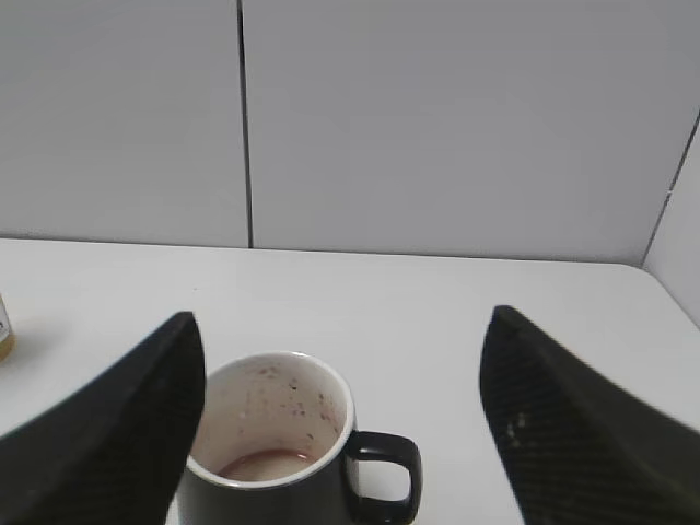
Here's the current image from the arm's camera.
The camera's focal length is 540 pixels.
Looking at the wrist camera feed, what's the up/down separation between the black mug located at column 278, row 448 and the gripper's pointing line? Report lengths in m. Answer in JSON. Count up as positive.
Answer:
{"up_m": -0.164}
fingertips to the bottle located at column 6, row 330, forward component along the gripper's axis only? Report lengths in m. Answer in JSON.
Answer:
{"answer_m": 0.226}
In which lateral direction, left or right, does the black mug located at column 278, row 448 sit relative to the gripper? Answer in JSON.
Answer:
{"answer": "left"}
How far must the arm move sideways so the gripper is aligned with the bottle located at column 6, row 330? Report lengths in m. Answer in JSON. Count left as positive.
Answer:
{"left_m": 0.235}
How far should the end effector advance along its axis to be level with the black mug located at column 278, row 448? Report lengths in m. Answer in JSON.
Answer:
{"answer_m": 0.135}
